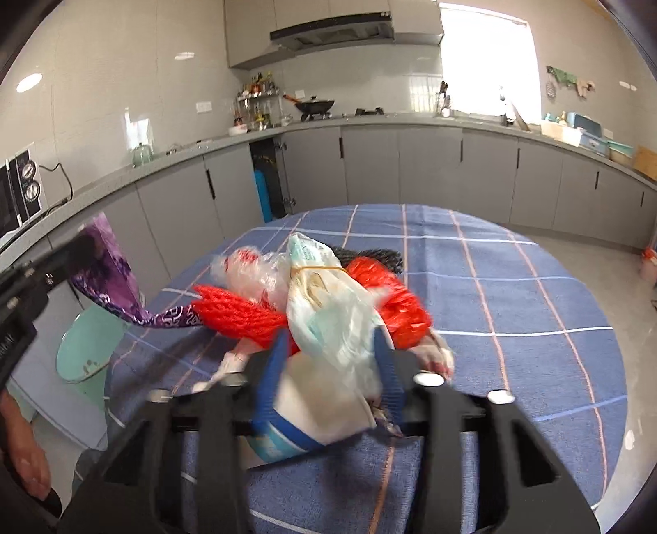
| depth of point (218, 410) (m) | 0.06 |
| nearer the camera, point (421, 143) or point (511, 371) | point (511, 371) |
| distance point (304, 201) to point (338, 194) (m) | 0.27 |
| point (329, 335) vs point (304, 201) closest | point (329, 335) |
